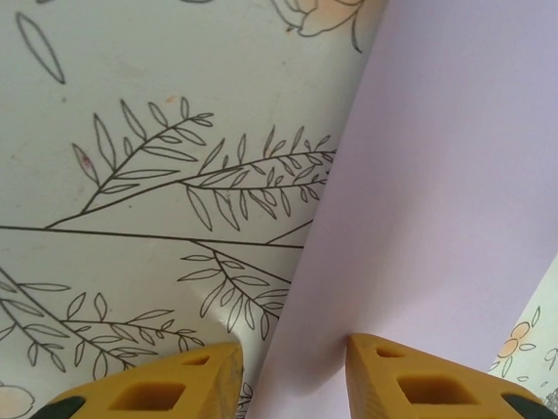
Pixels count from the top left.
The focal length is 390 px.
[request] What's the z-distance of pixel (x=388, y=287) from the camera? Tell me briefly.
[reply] Maybe 9.9 centimetres.
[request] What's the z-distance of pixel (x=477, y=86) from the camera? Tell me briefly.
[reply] Maybe 8.3 centimetres.
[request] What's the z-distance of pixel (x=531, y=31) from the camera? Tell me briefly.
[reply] Maybe 8.3 centimetres.
